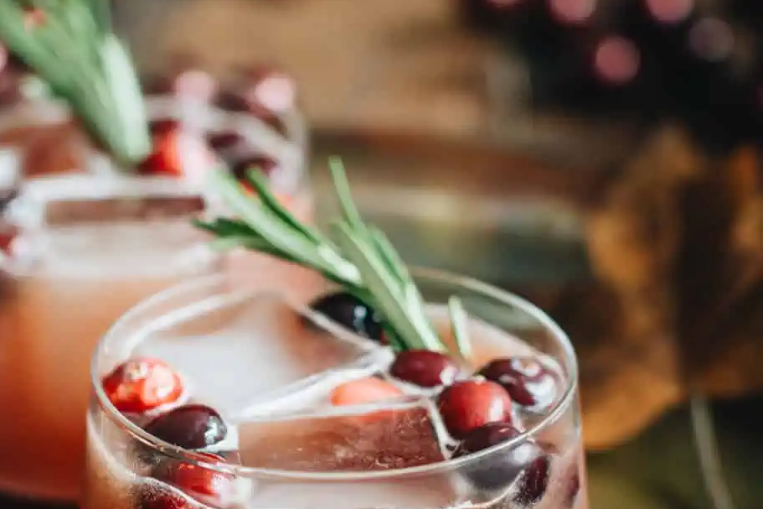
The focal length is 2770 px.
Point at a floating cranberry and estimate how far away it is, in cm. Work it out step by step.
Location: (502, 459)
Edges: (465, 436), (546, 480)
Span in pixels = √((546 − 465)² + (480 − 436)²) = 92 px
Physical span ≈ 1.6 cm
Distance = focal length × physical span / span in pixels = 2770 × 1.6 / 92 = 48.2 cm
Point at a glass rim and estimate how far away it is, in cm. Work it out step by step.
Location: (357, 474)
Edges: (99, 406), (574, 379)
Span in pixels = √((574 − 99)² + (406 − 379)²) = 476 px
Physical span ≈ 8.4 cm
Distance = focal length × physical span / span in pixels = 2770 × 8.4 / 476 = 48.9 cm
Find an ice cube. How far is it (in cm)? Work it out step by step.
Location: (257, 351)
Edges: (133, 349), (384, 357)
Span in pixels = √((384 − 133)² + (357 − 349)²) = 251 px
Physical span ≈ 4.7 cm
Distance = focal length × physical span / span in pixels = 2770 × 4.7 / 251 = 51.9 cm
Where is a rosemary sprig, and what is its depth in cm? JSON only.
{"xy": [70, 38], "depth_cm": 61.7}
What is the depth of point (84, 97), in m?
0.607
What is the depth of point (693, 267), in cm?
61.8
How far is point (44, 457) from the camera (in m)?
0.590
